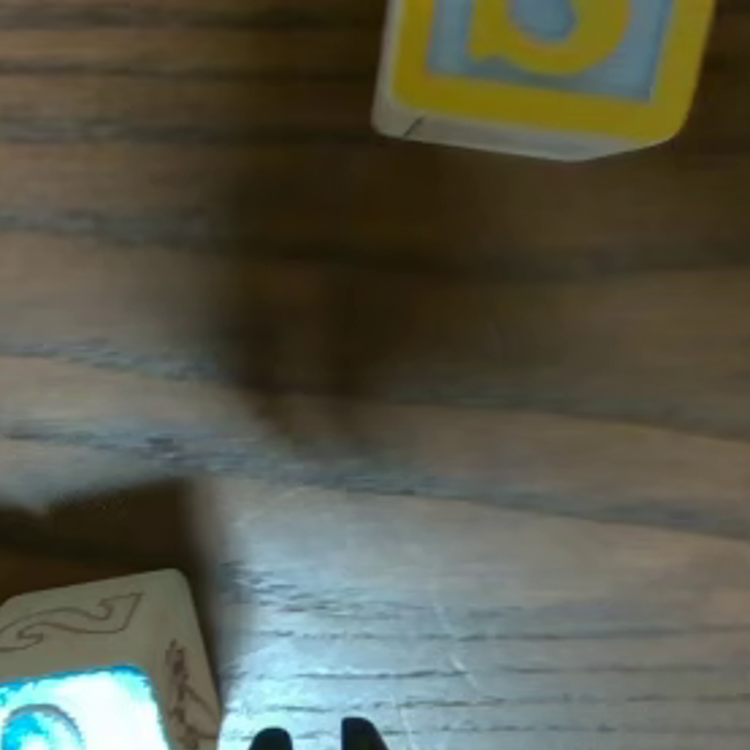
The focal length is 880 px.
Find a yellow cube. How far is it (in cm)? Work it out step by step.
Position in the image: (545, 66)
Edges: (377, 81), (697, 81)
Apparent size = 697 − 377 = 320 px
Real size ≈ 3.1 cm
Distance = focal length × real size ÷ apparent size = 880 × 3.1 ÷ 320 = 8.5 cm
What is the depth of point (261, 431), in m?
0.128
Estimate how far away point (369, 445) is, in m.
0.128
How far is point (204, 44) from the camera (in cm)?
11.3
